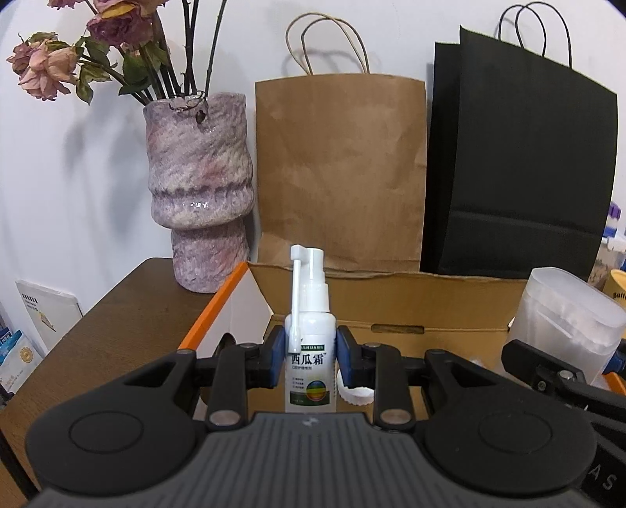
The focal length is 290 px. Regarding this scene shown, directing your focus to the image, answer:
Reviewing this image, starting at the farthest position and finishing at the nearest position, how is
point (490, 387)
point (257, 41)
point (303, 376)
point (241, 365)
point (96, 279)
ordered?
point (96, 279), point (257, 41), point (303, 376), point (241, 365), point (490, 387)

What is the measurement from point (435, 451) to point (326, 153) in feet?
1.034

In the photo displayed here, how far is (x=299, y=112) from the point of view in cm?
31.0

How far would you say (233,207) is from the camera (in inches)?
12.46

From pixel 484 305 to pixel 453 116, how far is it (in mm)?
204

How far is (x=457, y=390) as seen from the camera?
0.066 m

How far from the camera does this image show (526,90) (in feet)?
0.674

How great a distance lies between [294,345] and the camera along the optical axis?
137mm

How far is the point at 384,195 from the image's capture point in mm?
317

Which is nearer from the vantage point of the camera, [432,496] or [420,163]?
[432,496]

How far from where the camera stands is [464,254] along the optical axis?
0.291m

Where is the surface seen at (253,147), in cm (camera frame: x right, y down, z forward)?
(-7.7, -15.2, 36.3)

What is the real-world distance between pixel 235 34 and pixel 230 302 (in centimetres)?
35.9

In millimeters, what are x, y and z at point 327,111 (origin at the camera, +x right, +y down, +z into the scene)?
(18, -170, 301)

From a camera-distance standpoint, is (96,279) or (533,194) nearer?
(533,194)

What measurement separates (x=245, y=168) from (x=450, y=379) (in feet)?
1.019

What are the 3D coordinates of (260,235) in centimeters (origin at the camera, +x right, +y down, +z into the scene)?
(-7.3, -3.7, 41.6)

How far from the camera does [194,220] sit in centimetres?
29.9

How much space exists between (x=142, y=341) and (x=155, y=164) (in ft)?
0.645

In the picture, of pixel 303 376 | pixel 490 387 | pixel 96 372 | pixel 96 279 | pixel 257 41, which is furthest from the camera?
pixel 96 279

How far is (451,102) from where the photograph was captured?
247 mm

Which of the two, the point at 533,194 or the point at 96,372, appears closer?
the point at 96,372

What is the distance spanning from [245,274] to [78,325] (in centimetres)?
24.8
